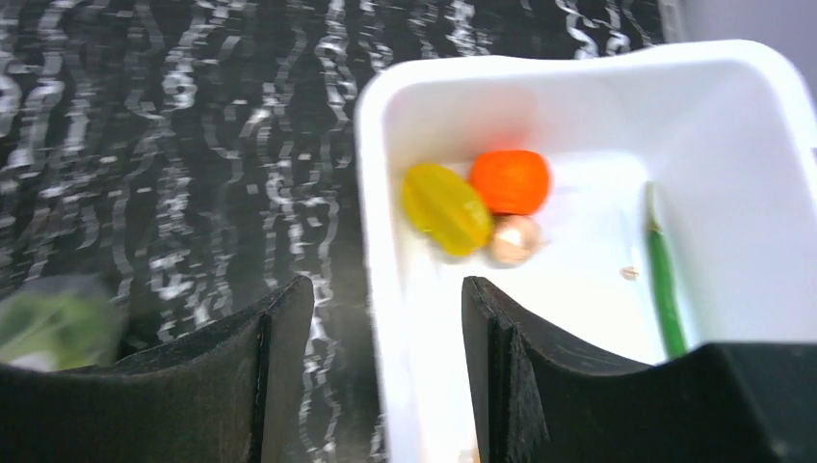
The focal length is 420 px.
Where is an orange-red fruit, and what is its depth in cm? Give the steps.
Position in the image: (511, 179)
Edges: (469, 182), (551, 182)
Span in the image = 551 - 469 = 82 px
Actual span ≈ 7.1 cm
Depth = focal length * actual span / span in the image = 420 * 7.1 / 82 = 36.4 cm
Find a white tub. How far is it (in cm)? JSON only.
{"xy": [752, 174], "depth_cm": 31.4}
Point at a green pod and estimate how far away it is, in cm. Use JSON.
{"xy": [666, 280], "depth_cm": 39.0}
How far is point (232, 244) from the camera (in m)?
0.390
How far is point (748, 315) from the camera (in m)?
0.332
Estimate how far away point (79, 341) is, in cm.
36.2
